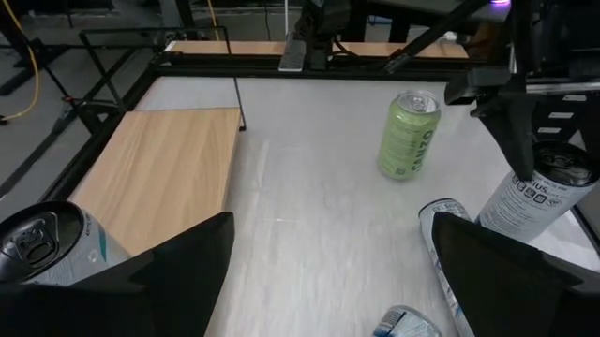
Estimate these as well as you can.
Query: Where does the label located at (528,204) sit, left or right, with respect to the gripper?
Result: Pretty sure it's right.
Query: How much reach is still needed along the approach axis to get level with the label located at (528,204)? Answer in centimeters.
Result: Looks like 15.4cm.
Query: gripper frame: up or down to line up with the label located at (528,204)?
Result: It's down in the gripper's frame.
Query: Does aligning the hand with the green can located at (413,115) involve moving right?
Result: yes
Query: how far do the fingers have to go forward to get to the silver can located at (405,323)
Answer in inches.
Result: The silver can located at (405,323) is 4.5in ahead.
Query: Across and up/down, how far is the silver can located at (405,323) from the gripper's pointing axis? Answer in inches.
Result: Shift 3.2in right and 6.6in down.
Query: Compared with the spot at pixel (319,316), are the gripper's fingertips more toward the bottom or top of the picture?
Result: The gripper's fingertips are nearer the top of the picture than the spot at pixel (319,316).
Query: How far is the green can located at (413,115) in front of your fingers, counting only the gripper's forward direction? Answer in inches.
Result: 10.9in more.
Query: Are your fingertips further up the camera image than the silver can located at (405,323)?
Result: Yes.
